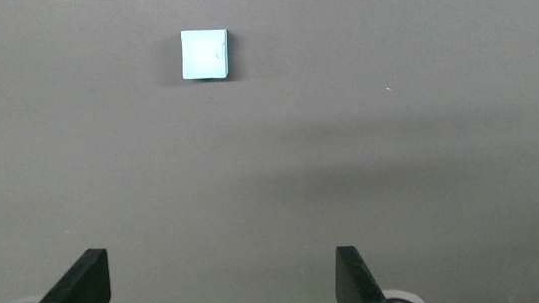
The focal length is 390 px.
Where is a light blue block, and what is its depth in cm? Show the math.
Position in the image: (203, 45)
Opposite edges: (204, 30), (205, 79)
Size in the image = sqrt((205 - 204)^2 + (79 - 30)^2) = 49 px
True size: about 6.5 cm
Depth = focal length * true size / size in the image = 390 * 6.5 / 49 = 51.7 cm
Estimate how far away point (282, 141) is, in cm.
59.9
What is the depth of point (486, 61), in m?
0.57
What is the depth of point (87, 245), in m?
0.64
